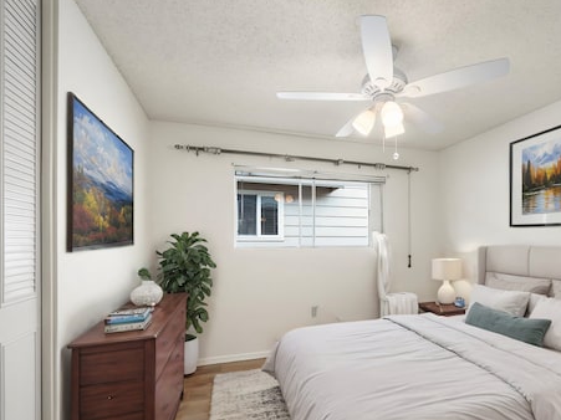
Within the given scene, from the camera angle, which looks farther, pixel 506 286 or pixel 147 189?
pixel 147 189

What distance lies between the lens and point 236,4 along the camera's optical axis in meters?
1.73

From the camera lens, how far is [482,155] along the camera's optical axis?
3.30m

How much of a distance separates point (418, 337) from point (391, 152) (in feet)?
8.40

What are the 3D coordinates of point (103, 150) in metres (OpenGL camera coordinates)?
(-1.07, 0.35, -2.15)

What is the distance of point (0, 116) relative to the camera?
134 centimetres

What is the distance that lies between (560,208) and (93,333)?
355 cm

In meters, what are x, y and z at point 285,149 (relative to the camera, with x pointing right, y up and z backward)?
(0.10, 0.69, -3.69)

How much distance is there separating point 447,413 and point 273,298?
2485 millimetres

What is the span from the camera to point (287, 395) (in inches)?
74.0

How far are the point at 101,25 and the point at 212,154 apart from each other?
162 cm

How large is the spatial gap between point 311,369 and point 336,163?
8.43 ft

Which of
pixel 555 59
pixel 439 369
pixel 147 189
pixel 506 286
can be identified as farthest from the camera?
pixel 147 189

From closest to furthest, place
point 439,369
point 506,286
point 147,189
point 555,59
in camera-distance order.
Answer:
point 439,369 < point 555,59 < point 506,286 < point 147,189

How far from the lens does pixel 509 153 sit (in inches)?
115

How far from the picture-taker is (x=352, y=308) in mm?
3634

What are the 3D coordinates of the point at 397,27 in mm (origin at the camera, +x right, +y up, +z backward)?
(692, 1046, -1771)

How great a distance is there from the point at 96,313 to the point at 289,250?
202cm

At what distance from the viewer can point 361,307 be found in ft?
12.0

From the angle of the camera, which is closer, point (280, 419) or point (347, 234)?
point (280, 419)

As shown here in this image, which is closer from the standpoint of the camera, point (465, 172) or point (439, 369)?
point (439, 369)

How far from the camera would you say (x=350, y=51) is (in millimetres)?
2017

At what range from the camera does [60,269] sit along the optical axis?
63.6 inches
